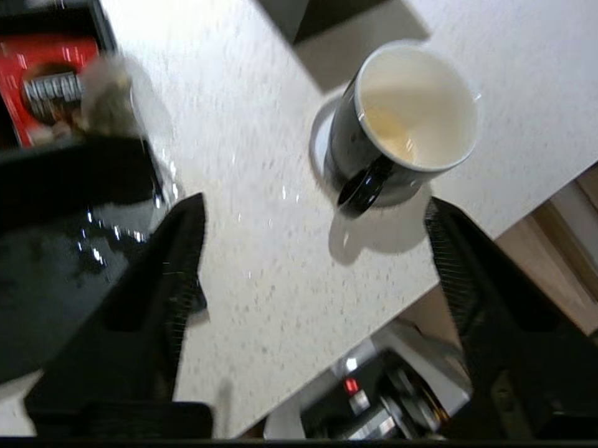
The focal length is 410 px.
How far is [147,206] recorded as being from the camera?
29.8 cm

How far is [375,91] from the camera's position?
30.2 cm

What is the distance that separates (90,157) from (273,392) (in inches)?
8.09

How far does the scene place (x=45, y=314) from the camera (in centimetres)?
26.4

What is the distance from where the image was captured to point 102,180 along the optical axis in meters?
0.285

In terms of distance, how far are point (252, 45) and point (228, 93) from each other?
0.176 ft

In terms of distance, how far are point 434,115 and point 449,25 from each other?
17.5cm

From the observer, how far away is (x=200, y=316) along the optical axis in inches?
11.56

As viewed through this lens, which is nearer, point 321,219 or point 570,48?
point 321,219

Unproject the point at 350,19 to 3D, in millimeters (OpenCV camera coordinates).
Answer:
(48, -193, 388)

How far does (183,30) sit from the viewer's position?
34.6 cm

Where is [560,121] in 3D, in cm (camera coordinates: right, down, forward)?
(26.5, -10.4, 42.2)

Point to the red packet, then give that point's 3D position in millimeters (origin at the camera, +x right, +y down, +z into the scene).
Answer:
(39,87), at (-166, -87, 253)

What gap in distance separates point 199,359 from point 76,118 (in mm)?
185

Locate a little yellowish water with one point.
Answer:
(394,130)

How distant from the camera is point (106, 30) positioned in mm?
245

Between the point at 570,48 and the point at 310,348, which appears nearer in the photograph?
the point at 310,348

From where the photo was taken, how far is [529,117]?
1.356 ft
